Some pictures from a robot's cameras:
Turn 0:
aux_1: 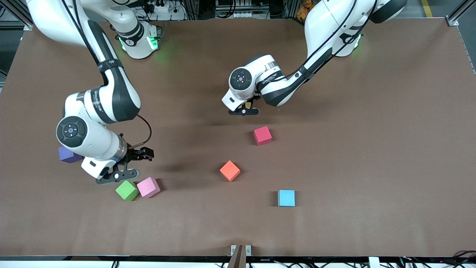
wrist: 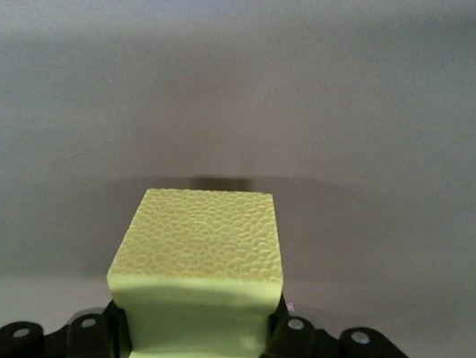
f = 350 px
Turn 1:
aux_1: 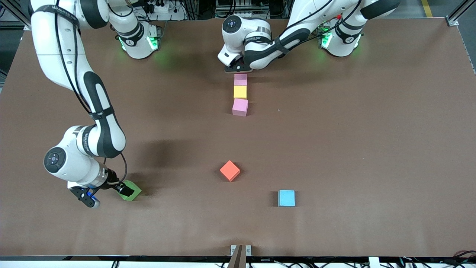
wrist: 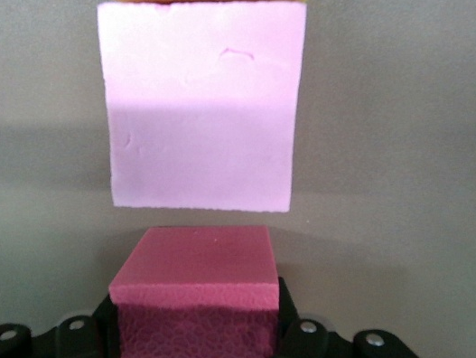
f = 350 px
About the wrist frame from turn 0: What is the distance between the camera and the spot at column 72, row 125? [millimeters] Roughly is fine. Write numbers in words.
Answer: one hundred seventy-five millimetres
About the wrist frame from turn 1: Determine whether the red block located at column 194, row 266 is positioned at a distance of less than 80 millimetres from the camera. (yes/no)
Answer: no
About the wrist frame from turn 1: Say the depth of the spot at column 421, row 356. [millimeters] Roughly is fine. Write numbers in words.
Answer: two hundred one millimetres
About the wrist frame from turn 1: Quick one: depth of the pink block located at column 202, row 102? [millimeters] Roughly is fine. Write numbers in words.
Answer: one hundred two millimetres
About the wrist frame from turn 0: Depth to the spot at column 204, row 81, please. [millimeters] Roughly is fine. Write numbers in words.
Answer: one hundred sixty-three millimetres
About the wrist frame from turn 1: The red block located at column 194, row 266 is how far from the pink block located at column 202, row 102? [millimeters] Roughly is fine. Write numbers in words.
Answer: sixty-four millimetres
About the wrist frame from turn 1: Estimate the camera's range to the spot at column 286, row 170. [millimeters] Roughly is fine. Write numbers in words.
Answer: one hundred eight millimetres
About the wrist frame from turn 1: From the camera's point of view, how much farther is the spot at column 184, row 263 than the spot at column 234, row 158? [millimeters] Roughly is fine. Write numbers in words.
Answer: twenty-nine millimetres
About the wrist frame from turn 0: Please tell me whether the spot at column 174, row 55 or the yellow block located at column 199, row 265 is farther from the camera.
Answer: the spot at column 174, row 55
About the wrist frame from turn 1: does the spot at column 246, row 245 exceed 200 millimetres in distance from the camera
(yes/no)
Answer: no
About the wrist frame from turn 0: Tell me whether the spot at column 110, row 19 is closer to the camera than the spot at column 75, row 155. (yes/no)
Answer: yes
